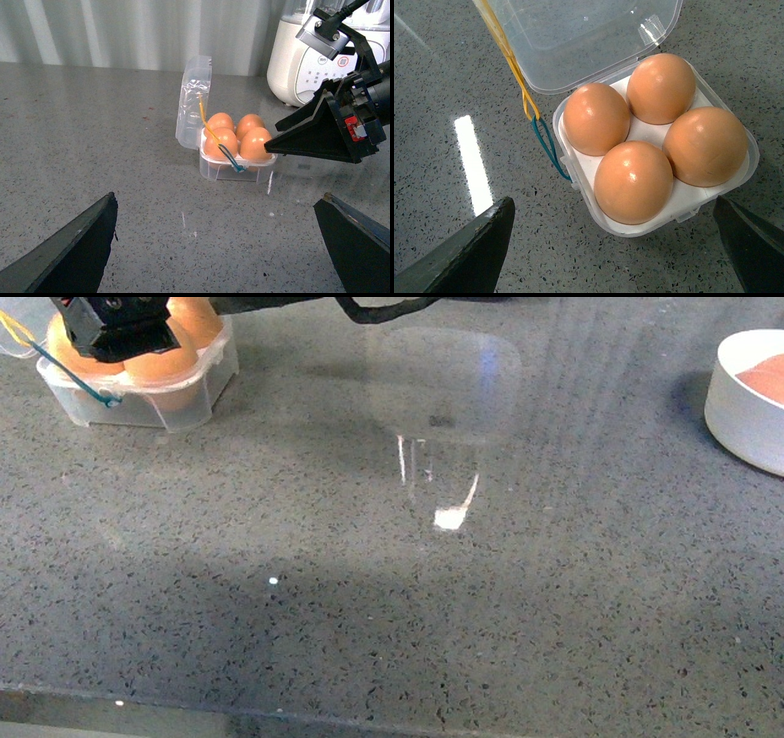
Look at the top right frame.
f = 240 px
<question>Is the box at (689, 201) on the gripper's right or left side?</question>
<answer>right</answer>
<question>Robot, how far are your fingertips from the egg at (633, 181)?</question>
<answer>roughly 2.3 cm</answer>
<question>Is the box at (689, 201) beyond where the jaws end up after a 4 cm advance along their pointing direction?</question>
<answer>nope</answer>
